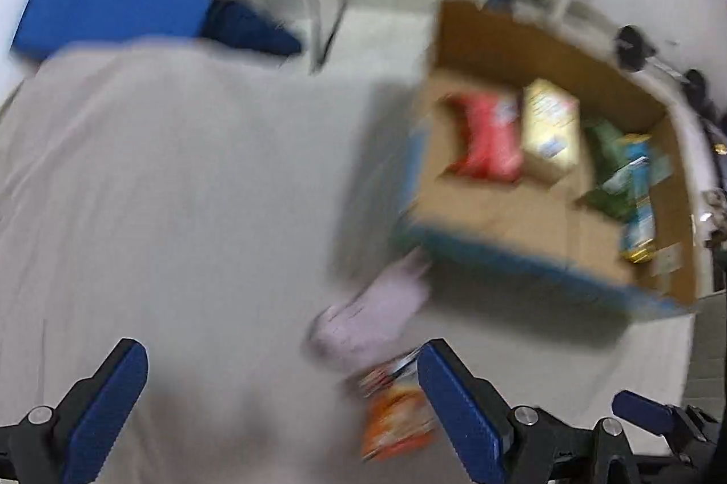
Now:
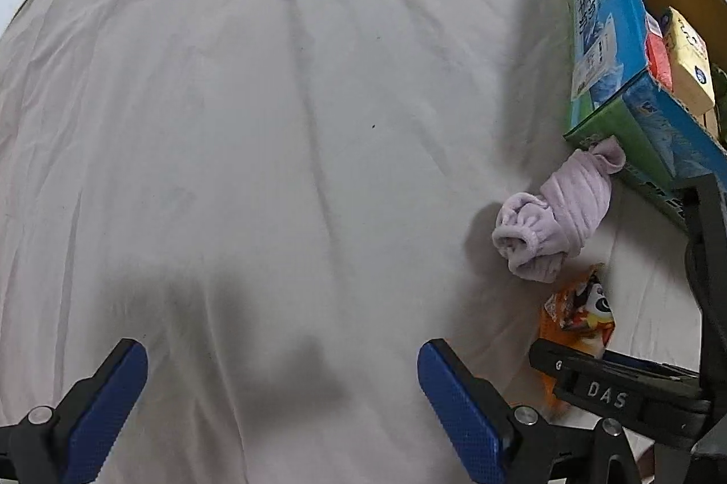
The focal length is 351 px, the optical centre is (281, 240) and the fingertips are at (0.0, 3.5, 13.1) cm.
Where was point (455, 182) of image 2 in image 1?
[295, 299]
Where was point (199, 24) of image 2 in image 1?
[120, 176]
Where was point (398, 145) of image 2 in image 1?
[254, 274]
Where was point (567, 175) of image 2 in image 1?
[381, 283]
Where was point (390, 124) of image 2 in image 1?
[250, 258]
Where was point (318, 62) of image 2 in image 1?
[203, 210]
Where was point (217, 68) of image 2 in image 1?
[134, 217]
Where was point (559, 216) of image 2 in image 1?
[367, 319]
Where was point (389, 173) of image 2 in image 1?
[248, 297]
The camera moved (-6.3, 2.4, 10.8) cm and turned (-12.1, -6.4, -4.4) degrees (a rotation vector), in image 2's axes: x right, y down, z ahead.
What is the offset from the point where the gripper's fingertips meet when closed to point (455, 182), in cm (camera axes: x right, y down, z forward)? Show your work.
In image 1: (295, 299)
Lens distortion: too large to triangulate
Depth ≈ 19.8 cm
Right of the camera ≈ 10.9 cm
Down from the camera ≈ -3.6 cm
From the fingertips = (right, down, depth) - fingertips = (10.9, -3.6, 19.8) - (0.0, 3.5, 13.1) = (10.9, -7.1, 6.7) cm
Is that point where the fingertips would close? no
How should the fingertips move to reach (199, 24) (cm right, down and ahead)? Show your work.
In image 1: (120, 176)
Lens distortion: too large to triangulate
Depth ≈ 25.2 cm
Right of the camera ≈ -7.0 cm
Down from the camera ≈ -18.5 cm
From the fingertips = (right, down, depth) - fingertips = (-7.0, -18.5, 25.2) - (0.0, 3.5, 13.1) = (-7.0, -22.0, 12.1) cm
Is that point where the fingertips would close? no
